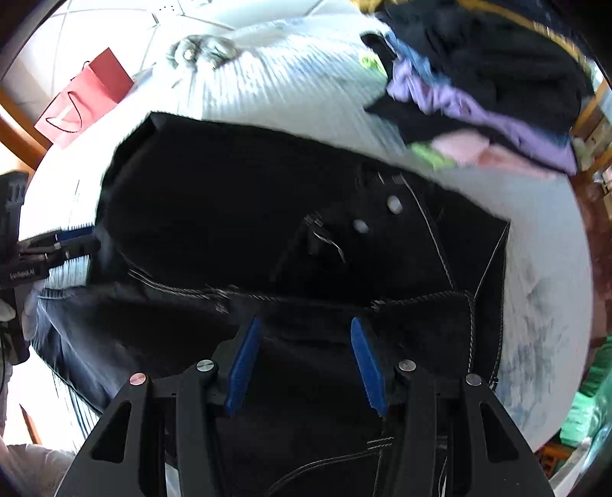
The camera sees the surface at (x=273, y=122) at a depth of 7.9 inches.
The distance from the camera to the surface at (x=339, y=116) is 7.7 inches.
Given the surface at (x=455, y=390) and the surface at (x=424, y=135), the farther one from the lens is the surface at (x=424, y=135).
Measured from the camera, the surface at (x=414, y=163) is 6.8 inches away.
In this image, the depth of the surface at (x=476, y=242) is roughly 5.7 inches.
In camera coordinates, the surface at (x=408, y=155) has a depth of 6.9 inches.
